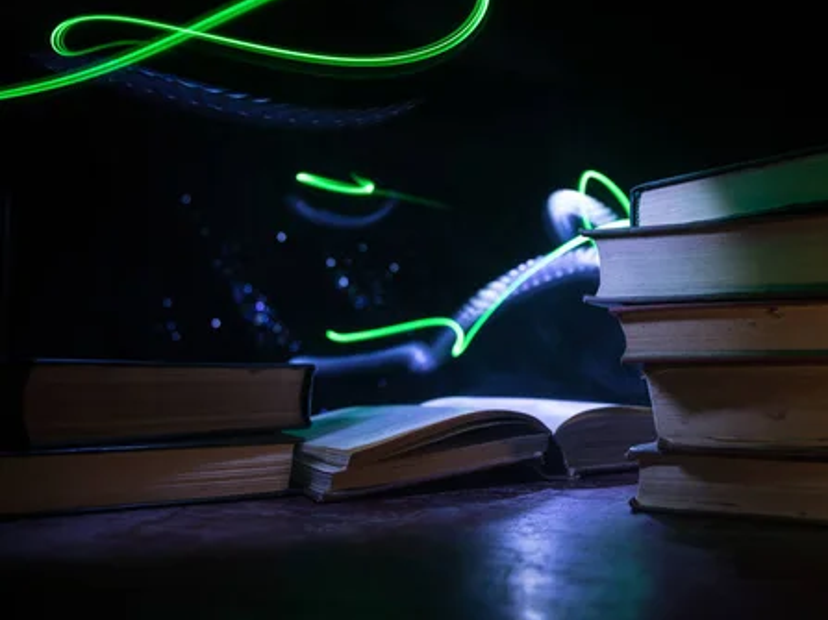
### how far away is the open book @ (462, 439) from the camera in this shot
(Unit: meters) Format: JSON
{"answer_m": 0.699}

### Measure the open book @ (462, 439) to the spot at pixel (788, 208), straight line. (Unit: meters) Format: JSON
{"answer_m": 0.274}

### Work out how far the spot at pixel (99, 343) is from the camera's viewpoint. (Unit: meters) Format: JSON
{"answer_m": 0.767}

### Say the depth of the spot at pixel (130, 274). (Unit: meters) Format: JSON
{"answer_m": 0.783}

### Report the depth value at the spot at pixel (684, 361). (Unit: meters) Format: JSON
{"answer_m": 0.586}

